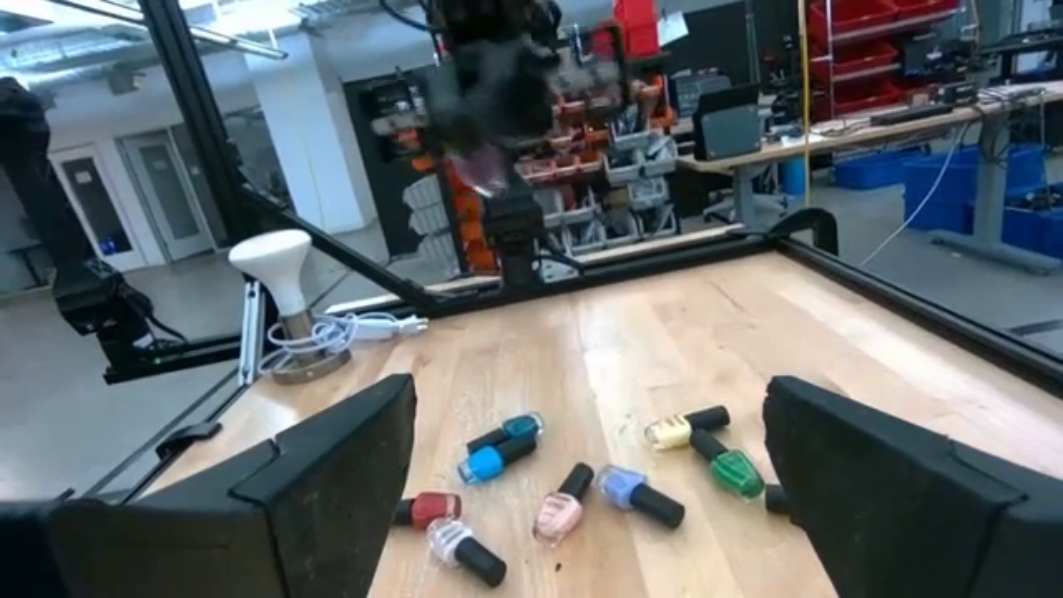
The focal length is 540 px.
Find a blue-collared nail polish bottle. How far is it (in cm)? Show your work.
Position in the image: (482, 467)
Endpoints: (460, 476), (536, 439)
Apparent span = sqrt((536 - 460)^2 + (476 - 439)^2) = 85 px
Actual span: about 6.3 cm
Distance = focal length * actual span / apparent span = 540 * 6.3 / 85 = 40.0 cm
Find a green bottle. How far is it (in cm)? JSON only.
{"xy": [733, 470], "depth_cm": 33.5}
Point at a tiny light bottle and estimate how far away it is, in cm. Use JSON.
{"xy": [558, 517], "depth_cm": 32.9}
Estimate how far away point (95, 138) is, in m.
4.548
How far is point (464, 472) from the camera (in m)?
0.401
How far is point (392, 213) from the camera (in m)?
3.676
